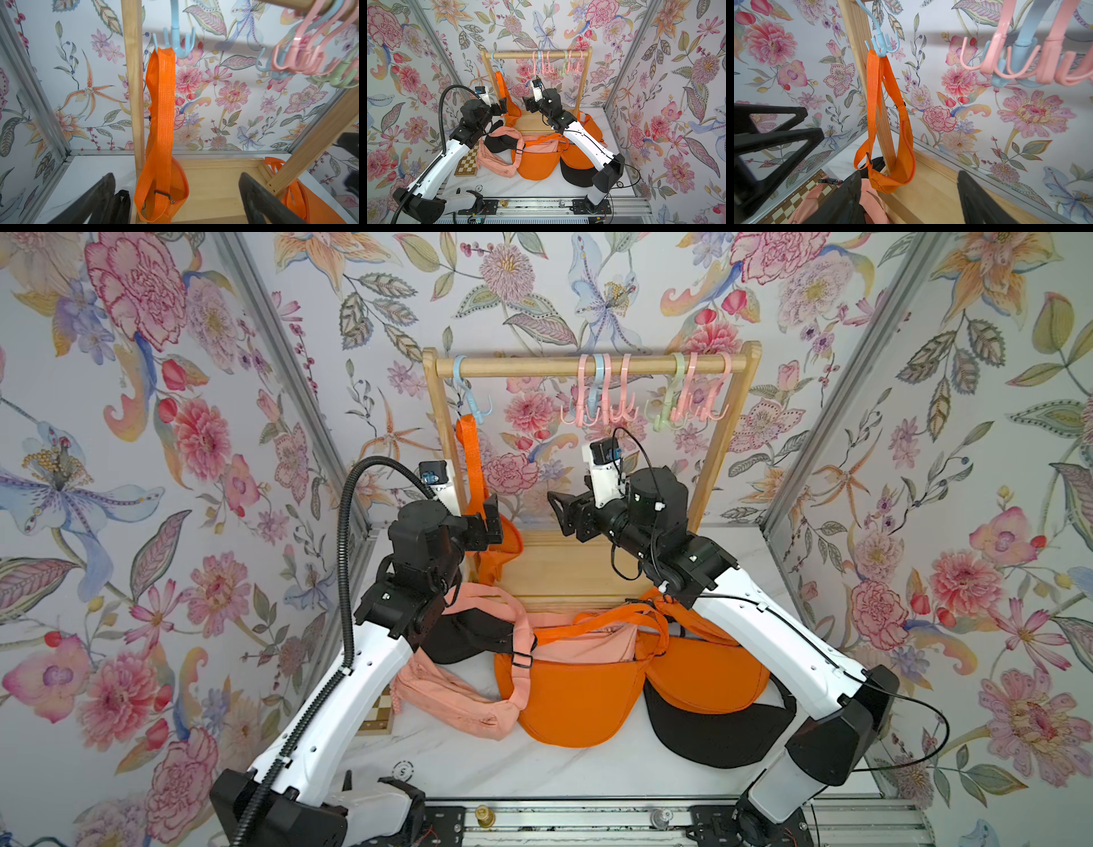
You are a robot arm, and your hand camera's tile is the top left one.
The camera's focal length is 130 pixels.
Straight-line distance, the hook at pixel [175, 37] to the surface at [125, 125]: 46 cm.
From the lens, the hook at pixel [175, 37] is about 17 cm away.
Measured in 3D, the distance from the surface at [118, 31] to the surface at [115, 159] is 46 cm.
The surface at [118, 31] is at a depth of 36 cm.
The image puts the surface at [309, 12] at a depth of 17 cm.
The surface at [125, 125] sits 54 cm from the camera.
Judging by eye, the surface at [159, 201] is 21 cm from the camera.
Along the camera's viewing axis, the surface at [322, 96] is 58 cm out.
